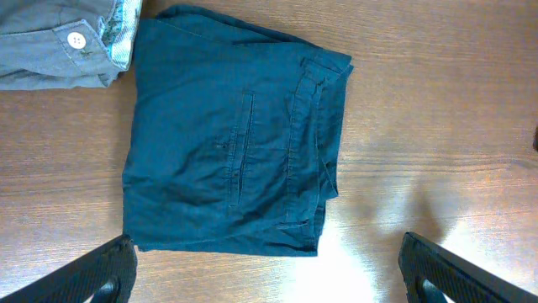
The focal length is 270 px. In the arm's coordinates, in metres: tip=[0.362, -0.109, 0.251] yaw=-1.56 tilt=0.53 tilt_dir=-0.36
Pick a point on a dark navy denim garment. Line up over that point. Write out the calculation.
Dark navy denim garment: pixel (230, 171)
Going straight down, the gripper lands at: (227, 187)
Error right in the image ≈ 0.003 m
Error up in the image ≈ 0.019 m
Image right, in the arm's axes = (cos(yaw), sin(yaw)) = (cos(-1.56), sin(-1.56)) = (0.011, -1.000)
Image up, in the arm's axes = (-sin(yaw), cos(yaw)) = (1.000, 0.011)
Move = error right × image right + error up × image up = 0.003 × (0.011, -1.000) + 0.019 × (1.000, 0.011) = (0.019, -0.003) m
Goal = tip + move = (0.362, -0.109) + (0.019, -0.003) = (0.381, -0.112) m
Distance to move = √(0.019² + (-0.003)²) = 0.019 m
Already lined up (within 0.02 m)? 0.019 < 0.02, so yes
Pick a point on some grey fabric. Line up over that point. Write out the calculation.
Grey fabric: pixel (42, 64)
Going straight down, the gripper lands at: (227, 187)
Error right in the image ≈ -0.186 m
Error up in the image ≈ 0.126 m
Image right, in the arm's axes = (cos(yaw), sin(yaw)) = (cos(-1.56), sin(-1.56)) = (0.011, -1.000)
Image up, in the arm's axes = (-sin(yaw), cos(yaw)) = (1.000, 0.011)
Move = error right × image right + error up × image up = -0.186 × (0.011, -1.000) + 0.126 × (1.000, 0.011) = (0.124, 0.187) m
Goal = tip + move = (0.362, -0.109) + (0.124, 0.187) = (0.486, 0.078) m
Distance to move = √(0.124² + 0.187²) = 0.224 m
Already lined up (within 0.02 m)? 0.224 ≥ 0.02, so no
